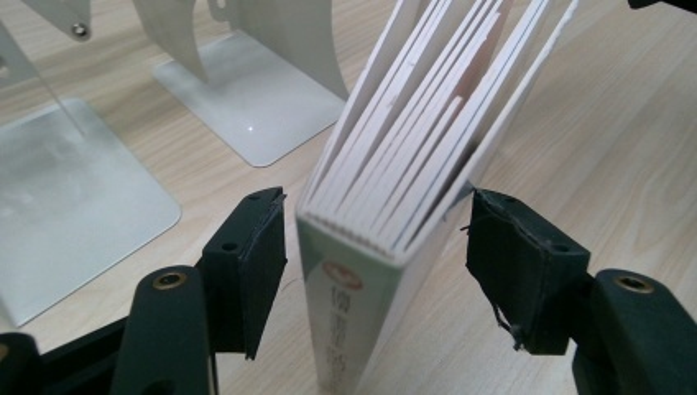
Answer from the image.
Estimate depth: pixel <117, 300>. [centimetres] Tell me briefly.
16 centimeters from the camera.
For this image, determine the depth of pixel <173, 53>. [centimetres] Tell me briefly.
Roughly 24 centimeters.
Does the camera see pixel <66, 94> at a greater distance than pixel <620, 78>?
No
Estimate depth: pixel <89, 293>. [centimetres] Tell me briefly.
17 centimeters from the camera.
